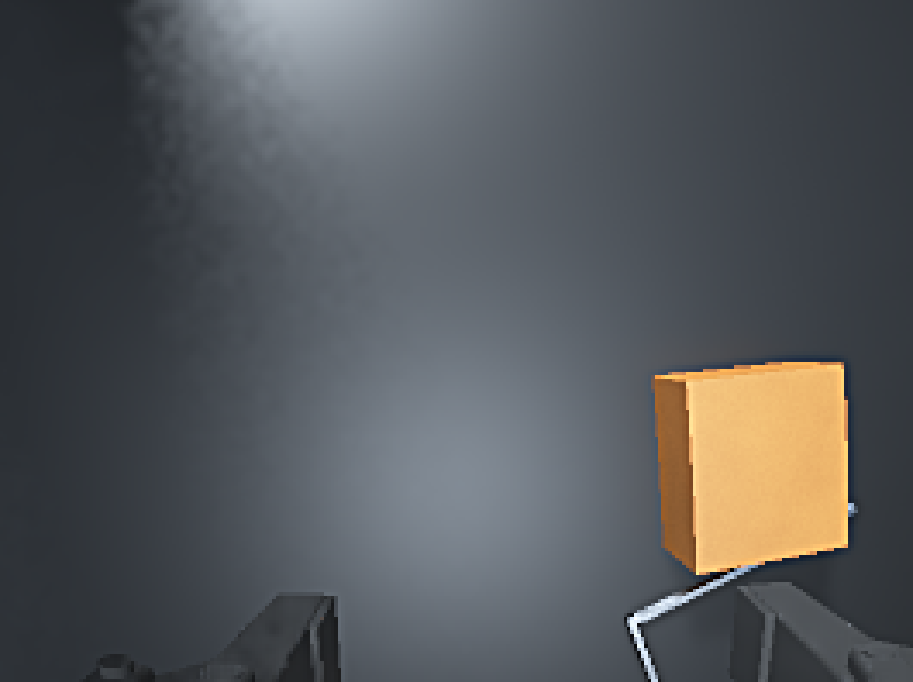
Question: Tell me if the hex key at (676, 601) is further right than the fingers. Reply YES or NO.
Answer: YES

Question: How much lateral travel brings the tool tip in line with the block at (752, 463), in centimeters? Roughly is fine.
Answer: 6 cm right

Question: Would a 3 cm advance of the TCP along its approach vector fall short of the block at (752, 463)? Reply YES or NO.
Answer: YES

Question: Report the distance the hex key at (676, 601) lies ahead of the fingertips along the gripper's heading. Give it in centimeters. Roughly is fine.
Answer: 8 cm

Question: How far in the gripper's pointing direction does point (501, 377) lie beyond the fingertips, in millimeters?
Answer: 76 mm

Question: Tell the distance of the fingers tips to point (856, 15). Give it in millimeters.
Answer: 207 mm

